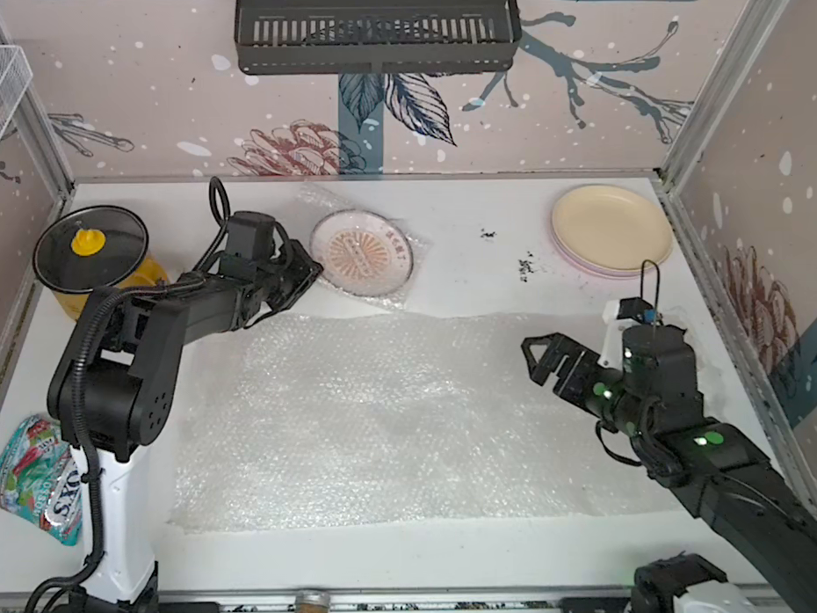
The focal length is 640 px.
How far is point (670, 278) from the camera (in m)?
1.090
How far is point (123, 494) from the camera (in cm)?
58.3
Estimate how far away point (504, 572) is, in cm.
80.3
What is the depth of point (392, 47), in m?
1.070
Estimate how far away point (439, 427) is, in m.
0.893
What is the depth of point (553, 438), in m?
0.889
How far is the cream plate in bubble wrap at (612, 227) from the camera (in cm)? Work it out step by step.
Real size ≈ 20.6 cm
Edges: (554, 227), (669, 227)
Apparent size = 669 - 554 = 115 px
Distance = focal length * real size / apparent size = 640 * 20.6 / 115 = 114.6 cm
